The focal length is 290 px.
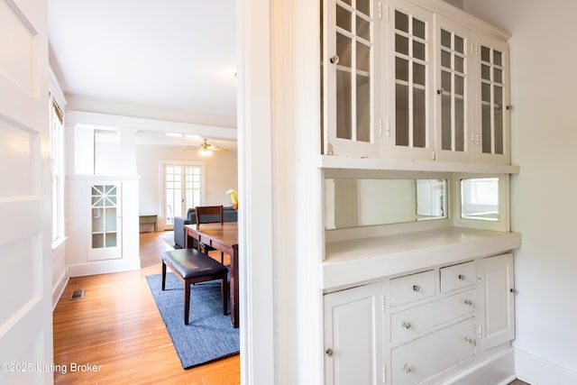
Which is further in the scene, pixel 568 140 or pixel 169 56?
pixel 169 56

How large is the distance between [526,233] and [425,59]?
1261 mm

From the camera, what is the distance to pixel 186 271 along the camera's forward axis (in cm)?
251

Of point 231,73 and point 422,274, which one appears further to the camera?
point 231,73

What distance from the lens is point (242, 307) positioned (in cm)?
118

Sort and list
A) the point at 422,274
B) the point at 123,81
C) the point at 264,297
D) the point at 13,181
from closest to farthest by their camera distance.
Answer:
the point at 13,181, the point at 264,297, the point at 422,274, the point at 123,81

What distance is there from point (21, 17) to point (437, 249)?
1783mm

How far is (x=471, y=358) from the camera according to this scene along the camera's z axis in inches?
63.9

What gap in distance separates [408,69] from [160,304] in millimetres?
2990

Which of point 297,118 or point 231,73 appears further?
point 231,73

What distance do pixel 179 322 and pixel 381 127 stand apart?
2341mm

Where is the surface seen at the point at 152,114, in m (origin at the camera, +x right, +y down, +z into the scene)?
(-2.09, -1.21, 4.42)

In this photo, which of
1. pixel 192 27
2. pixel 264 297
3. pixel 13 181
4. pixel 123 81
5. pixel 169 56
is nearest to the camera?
pixel 13 181

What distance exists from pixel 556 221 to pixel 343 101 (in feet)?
4.91

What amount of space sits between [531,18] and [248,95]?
1.85 metres

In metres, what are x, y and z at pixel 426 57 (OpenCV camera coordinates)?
(0.71, -0.70, 1.48)

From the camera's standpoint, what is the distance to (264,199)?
117cm

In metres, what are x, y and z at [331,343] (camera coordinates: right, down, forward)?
(0.17, 0.61, 1.16)

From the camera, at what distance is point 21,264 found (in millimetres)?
771

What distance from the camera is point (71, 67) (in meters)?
3.08

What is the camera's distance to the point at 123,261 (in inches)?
165

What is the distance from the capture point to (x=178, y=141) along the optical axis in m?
7.58

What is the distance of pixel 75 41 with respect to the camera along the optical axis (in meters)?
2.53
